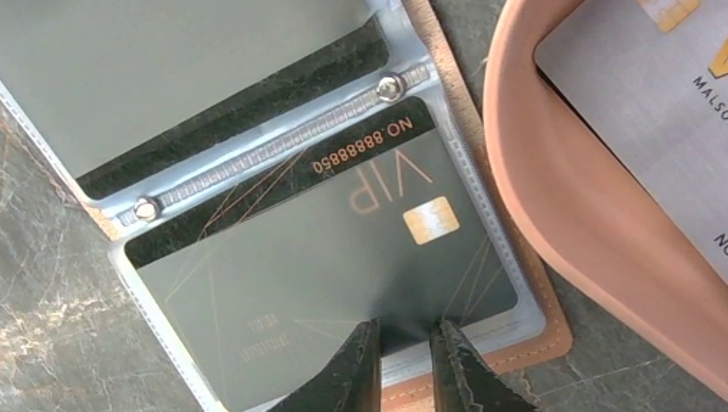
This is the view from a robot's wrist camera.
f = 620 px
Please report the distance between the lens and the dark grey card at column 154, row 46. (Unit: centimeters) 14.5
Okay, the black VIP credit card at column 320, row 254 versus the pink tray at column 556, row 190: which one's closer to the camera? pink tray
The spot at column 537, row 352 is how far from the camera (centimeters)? 15.6
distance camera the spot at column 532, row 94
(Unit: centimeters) 12.9
